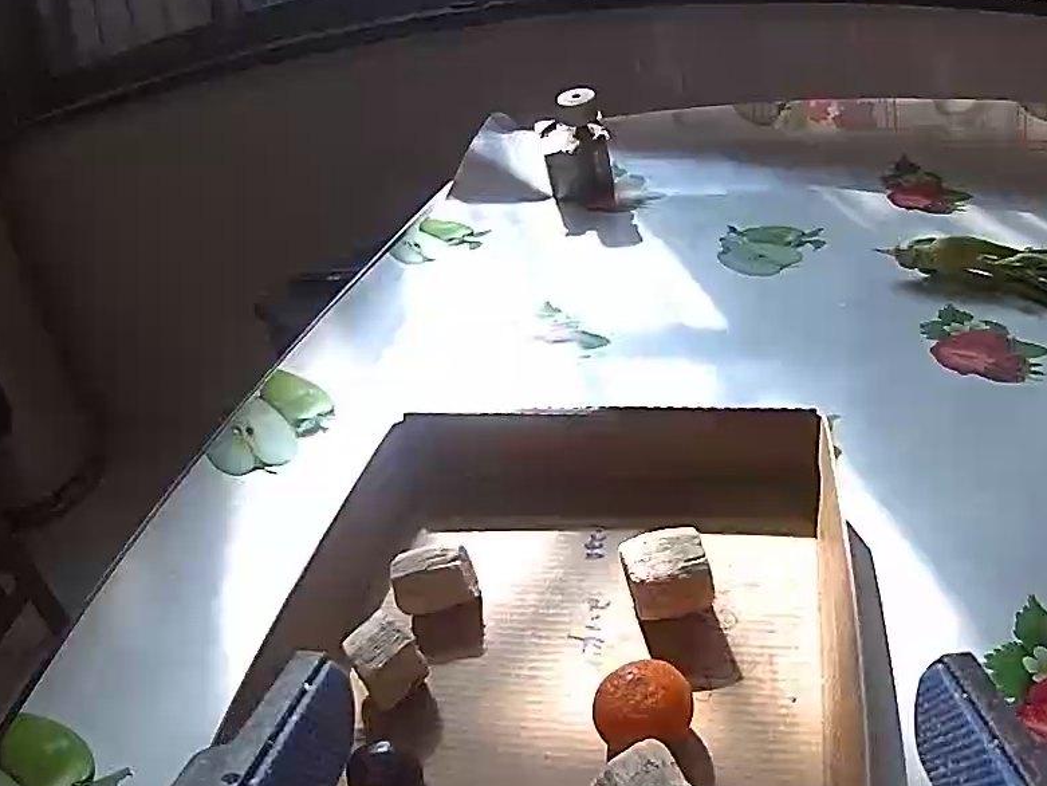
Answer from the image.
Input: Coming at the beige chunk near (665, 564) from the side opposite the dark round fruit near (382, 775): is that the right or left in the camera image?
Output: Right.
Input: Treating the image as a 2D array with row 0 at the bottom, is the dark round fruit near (382, 775) in a higher-numbered row than the beige chunk?
Output: No.
Input: Scanning the photo from top to bottom, do you reach the orange near (642, 696) before the beige chunk?
Output: No.
Input: In a pixel editor, which arrow, right or left, would you hold to drag a marker placed on the dark round fruit near (382, 775) over to the beige chunk?
Output: Right.
